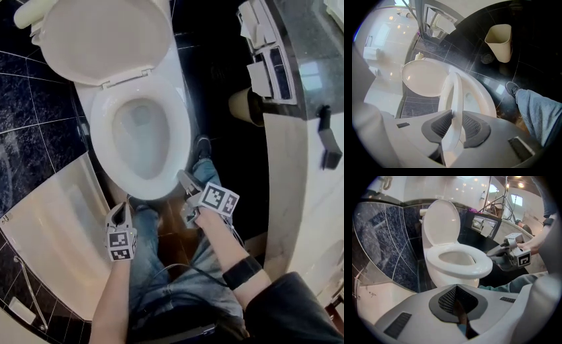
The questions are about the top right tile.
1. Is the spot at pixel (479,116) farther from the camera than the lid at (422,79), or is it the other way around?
The lid at (422,79) is further.
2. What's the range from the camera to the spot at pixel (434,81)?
It's 45.0 centimeters away.
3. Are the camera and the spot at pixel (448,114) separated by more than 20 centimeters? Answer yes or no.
no
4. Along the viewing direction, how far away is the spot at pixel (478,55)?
That's 69.6 centimeters.
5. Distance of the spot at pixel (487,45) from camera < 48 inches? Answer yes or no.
yes
